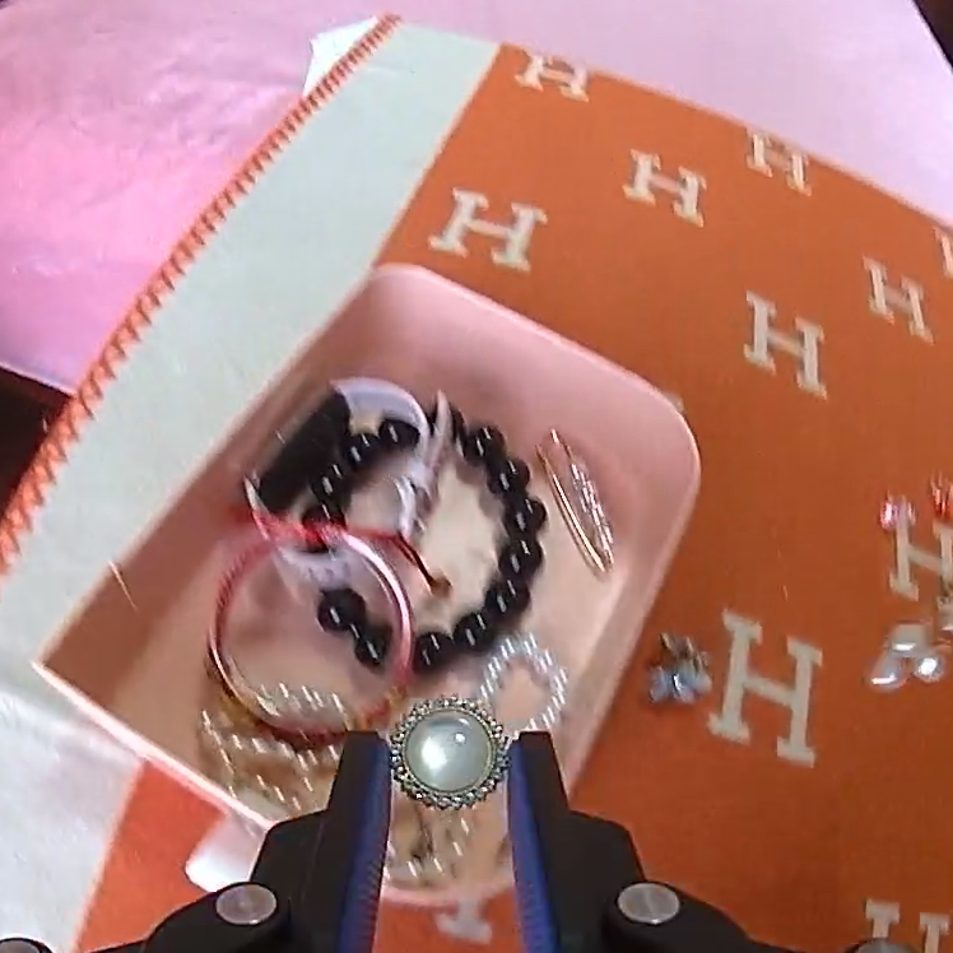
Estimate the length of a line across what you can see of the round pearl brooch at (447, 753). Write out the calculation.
True size ≈ 1.9 cm
Endpoints: (447, 698), (447, 810)
Size in pixels = 810 − 698 = 112 px
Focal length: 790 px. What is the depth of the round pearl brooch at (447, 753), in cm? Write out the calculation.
Depth = focal length × true size / size in pixels = 790 × 1.9 / 112 = 13.4 cm
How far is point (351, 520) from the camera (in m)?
0.258
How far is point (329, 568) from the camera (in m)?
0.230
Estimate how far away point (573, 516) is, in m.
0.272
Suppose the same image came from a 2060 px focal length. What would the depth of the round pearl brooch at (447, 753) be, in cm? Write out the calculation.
Depth = focal length × true size / size in pixels = 2060 × 1.9 / 112 = 34.9 cm
